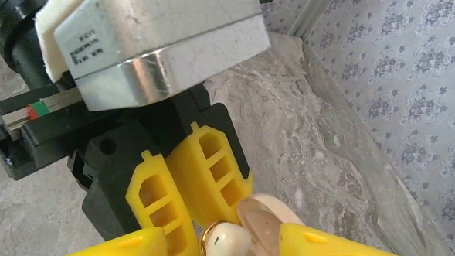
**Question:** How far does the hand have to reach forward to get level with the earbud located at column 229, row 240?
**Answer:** approximately 0.5in

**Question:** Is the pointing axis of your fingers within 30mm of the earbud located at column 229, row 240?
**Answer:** yes

